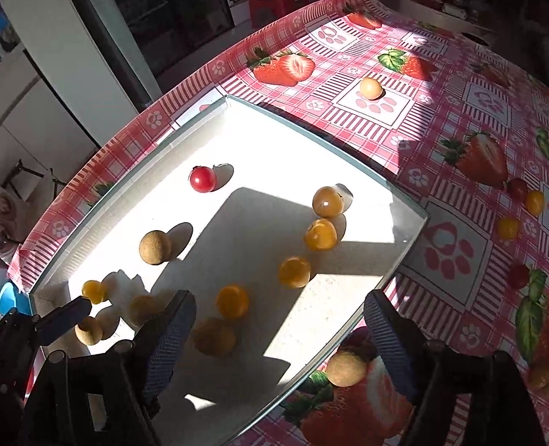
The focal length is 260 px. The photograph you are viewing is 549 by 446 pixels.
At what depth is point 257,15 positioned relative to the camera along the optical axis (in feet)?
5.147

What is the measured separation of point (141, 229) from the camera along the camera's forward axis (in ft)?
0.678

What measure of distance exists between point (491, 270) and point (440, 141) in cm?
13.2

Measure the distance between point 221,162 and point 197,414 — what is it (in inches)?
8.08

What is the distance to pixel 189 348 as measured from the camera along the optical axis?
156 millimetres

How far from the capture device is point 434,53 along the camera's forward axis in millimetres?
284

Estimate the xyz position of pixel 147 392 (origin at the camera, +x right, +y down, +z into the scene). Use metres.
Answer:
(-0.040, 0.053, 0.061)

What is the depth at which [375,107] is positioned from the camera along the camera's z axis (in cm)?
23.8

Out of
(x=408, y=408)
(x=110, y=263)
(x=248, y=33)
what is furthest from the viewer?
(x=248, y=33)

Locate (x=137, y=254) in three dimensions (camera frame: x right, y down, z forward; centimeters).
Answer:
(-11.7, 2.7, 19.6)

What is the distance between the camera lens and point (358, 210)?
184mm

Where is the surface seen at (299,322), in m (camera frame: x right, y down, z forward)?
(0.016, 0.063, 0.155)

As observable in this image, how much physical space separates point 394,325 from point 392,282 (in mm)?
86

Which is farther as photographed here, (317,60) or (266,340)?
(317,60)

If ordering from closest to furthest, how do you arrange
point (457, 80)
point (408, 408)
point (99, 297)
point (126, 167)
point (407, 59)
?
point (408, 408) < point (99, 297) < point (126, 167) < point (457, 80) < point (407, 59)

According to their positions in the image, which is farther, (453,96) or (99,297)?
(453,96)

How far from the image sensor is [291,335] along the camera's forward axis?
0.152m

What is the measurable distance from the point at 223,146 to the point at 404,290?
19.7cm

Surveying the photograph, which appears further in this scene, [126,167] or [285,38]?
[285,38]

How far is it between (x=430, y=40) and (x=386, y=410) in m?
0.526

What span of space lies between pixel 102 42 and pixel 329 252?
132.2 cm

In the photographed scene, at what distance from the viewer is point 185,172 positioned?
227 mm

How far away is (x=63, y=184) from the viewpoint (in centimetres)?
104.3
